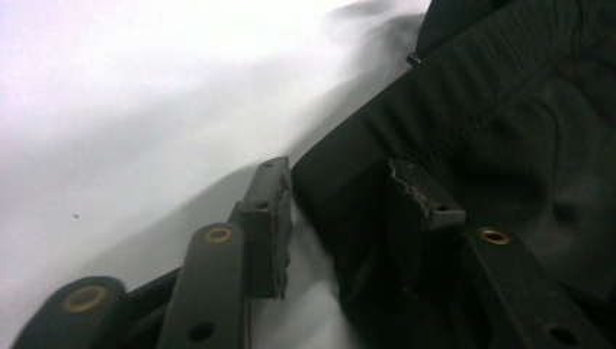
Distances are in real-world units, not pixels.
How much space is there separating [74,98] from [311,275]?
9.3cm

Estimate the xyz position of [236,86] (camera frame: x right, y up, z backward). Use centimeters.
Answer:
(-2.6, 3.2, -11.6)

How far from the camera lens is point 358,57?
138 millimetres

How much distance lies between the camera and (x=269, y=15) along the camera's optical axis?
0.130 m

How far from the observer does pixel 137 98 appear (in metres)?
0.104

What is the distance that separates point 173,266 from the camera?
92 mm

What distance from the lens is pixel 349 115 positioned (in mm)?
113

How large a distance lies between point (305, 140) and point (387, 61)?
62 mm

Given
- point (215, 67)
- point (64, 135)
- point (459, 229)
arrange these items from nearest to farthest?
1. point (459, 229)
2. point (64, 135)
3. point (215, 67)

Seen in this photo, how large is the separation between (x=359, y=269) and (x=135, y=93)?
0.092 meters

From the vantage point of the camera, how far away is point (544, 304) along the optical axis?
2.07 inches

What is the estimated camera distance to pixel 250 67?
120 millimetres

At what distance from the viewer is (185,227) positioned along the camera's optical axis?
96 mm

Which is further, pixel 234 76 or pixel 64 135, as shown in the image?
pixel 234 76

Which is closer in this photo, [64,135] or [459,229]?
[459,229]

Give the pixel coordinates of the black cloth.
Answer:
(510, 131)

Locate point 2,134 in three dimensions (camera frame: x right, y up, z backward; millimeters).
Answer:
(-88, 12, -90)

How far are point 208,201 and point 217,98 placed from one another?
3.8 centimetres
